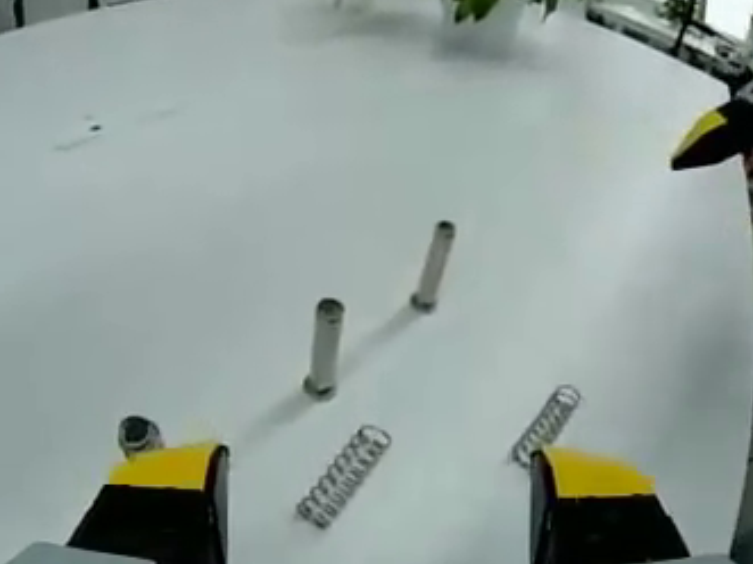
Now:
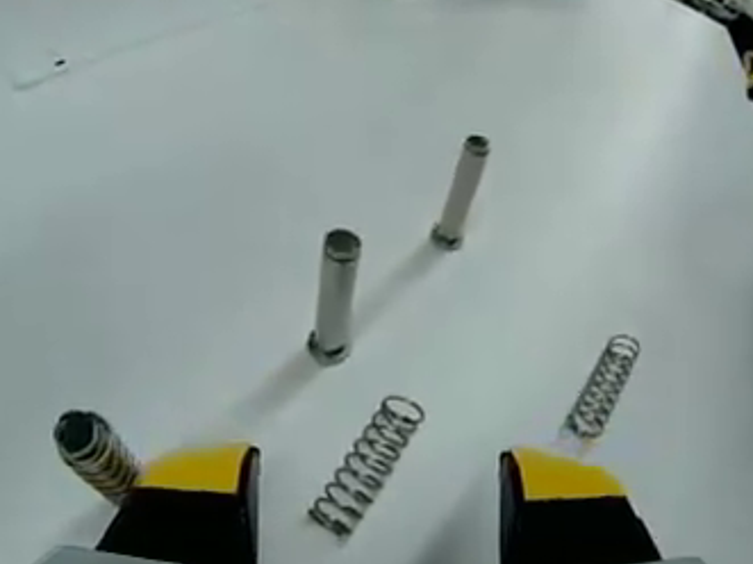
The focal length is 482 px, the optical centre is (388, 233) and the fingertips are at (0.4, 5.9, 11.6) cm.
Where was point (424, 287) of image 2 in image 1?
[403, 343]
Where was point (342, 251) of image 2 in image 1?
[330, 314]
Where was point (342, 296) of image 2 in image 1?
[331, 349]
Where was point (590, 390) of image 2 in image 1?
[534, 428]
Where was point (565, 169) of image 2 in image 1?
[539, 240]
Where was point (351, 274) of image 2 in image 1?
[337, 332]
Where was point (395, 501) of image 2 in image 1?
[368, 505]
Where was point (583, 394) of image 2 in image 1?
[528, 431]
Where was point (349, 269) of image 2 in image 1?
[335, 328]
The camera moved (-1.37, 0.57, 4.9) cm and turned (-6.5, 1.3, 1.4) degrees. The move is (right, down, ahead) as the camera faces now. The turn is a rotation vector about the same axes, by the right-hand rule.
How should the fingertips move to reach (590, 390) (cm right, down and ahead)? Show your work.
Match in image 1: (534, 428)
Lens distortion: too large to triangulate
Depth ≈ 17.6 cm
Right of the camera ≈ 8.2 cm
Down from the camera ≈ 6.4 cm
Offset = (right, down, depth) - fingertips = (8.2, 6.4, 17.6) - (0.4, 5.9, 11.6) = (7.8, 0.5, 6.0) cm
Between the fingers? no
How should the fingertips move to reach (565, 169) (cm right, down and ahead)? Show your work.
Match in image 1: (539, 240)
Lens distortion: too large to triangulate
Depth ≈ 30.8 cm
Right of the camera ≈ 11.9 cm
Down from the camera ≈ -4.3 cm
Offset = (right, down, depth) - fingertips = (11.9, -4.3, 30.8) - (0.4, 5.9, 11.6) = (11.5, -10.2, 19.2) cm
Between the fingers? no
